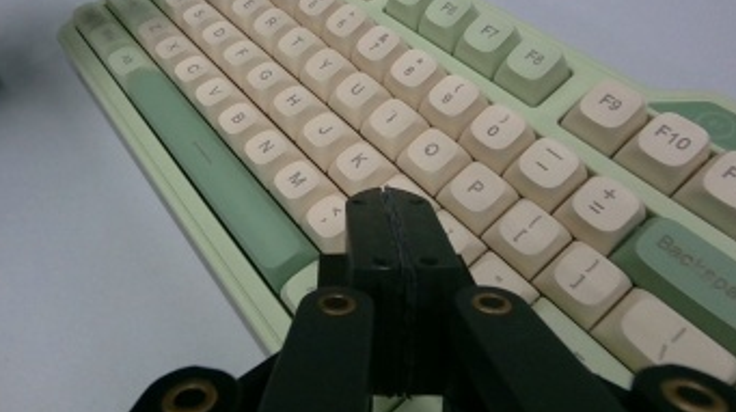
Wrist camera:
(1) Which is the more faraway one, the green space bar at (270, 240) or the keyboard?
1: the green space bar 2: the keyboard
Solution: 2
